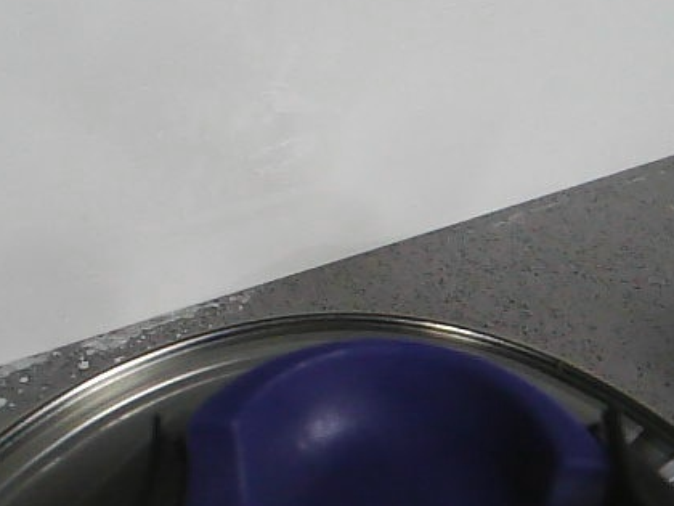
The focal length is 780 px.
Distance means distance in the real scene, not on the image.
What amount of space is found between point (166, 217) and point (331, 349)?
29.1 centimetres

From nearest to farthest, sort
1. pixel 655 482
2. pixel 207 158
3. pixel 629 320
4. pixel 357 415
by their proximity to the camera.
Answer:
pixel 655 482
pixel 357 415
pixel 207 158
pixel 629 320

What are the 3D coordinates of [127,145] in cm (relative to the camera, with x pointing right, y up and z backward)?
(-9.2, 4.7, -35.5)

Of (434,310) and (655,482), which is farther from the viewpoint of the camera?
(434,310)

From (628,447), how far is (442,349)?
28mm

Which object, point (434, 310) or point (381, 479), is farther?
point (434, 310)

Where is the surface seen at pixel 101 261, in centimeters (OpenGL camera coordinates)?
(-11.1, -0.4, -38.4)

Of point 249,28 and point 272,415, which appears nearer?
point 272,415

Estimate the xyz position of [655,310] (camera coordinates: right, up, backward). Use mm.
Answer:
(177, -32, -428)

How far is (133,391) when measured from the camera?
186mm

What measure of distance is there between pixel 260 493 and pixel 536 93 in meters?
0.406

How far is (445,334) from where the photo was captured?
20.1 cm

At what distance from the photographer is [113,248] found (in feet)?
1.255

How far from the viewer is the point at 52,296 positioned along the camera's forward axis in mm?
381

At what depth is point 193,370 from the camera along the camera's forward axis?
0.192m

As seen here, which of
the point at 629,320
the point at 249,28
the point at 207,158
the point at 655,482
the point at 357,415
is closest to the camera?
the point at 655,482

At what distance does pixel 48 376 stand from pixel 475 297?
0.220 metres

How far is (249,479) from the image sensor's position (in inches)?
3.81

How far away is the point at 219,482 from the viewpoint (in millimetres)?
95

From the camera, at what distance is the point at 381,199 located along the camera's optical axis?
0.452 metres

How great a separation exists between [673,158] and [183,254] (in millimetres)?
363

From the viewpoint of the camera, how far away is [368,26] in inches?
14.96

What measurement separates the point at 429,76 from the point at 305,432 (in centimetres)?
33.7
